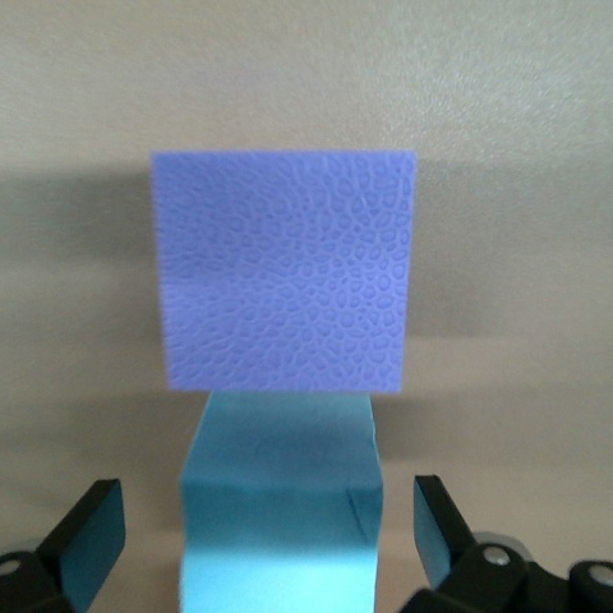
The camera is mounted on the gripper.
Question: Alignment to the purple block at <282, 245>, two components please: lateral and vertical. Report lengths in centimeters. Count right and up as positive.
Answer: [0.6, 7.9]

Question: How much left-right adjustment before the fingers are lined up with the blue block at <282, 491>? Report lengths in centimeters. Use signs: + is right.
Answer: 0.6

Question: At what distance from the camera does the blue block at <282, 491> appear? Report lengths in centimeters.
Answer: 12.1

